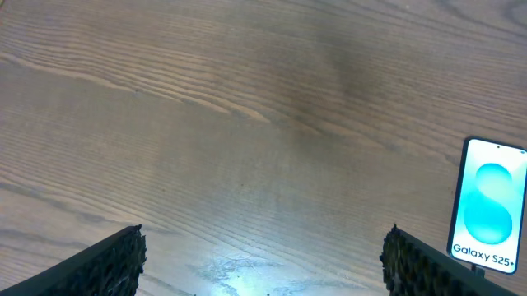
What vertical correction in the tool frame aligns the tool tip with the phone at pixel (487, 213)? Down by 5.8 inches
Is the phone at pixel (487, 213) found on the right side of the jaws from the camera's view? Yes
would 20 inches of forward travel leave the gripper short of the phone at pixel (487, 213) No
